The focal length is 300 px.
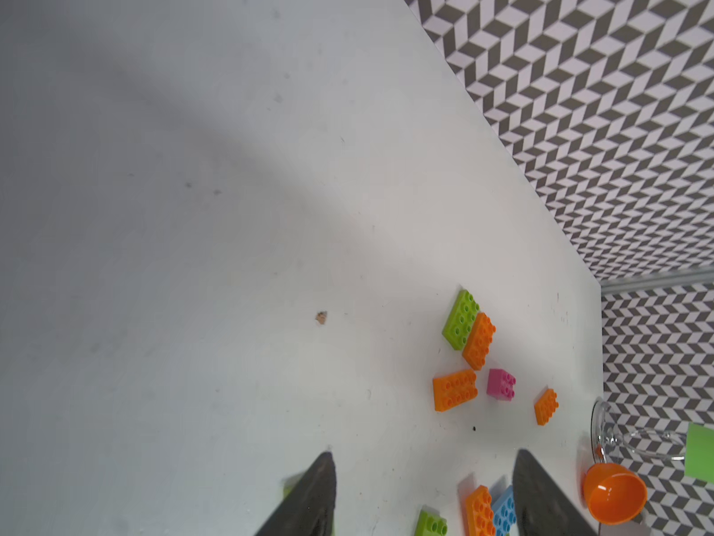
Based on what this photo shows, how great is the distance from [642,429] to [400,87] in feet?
2.928

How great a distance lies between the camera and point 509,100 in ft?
1.466

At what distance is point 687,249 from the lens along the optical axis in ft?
1.865

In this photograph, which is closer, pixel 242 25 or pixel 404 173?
pixel 242 25

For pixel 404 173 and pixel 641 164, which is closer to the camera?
pixel 404 173

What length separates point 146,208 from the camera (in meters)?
0.199

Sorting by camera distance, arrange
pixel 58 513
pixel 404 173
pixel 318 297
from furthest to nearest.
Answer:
1. pixel 404 173
2. pixel 318 297
3. pixel 58 513

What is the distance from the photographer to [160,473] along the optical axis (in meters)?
0.179

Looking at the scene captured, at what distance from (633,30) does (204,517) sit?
1.973 feet

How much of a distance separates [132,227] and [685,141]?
686 mm

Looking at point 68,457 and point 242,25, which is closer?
point 68,457

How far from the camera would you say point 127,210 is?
0.637ft

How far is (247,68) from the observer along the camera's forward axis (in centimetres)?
24.9

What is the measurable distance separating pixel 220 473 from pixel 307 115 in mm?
254

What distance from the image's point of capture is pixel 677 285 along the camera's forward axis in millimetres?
639

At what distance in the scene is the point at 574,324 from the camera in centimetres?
57.0

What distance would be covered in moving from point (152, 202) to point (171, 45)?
0.319ft

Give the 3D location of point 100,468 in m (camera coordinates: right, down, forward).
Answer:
(-0.125, 0.093, 0.168)

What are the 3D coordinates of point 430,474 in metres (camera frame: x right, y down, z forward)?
(0.074, 0.196, 0.284)

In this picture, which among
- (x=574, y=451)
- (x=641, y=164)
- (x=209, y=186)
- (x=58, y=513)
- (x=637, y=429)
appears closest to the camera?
(x=58, y=513)

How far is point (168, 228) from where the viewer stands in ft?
0.665

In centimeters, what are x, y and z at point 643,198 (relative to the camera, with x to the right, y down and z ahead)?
(55.5, -13.0, 50.3)

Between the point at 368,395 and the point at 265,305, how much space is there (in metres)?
0.114
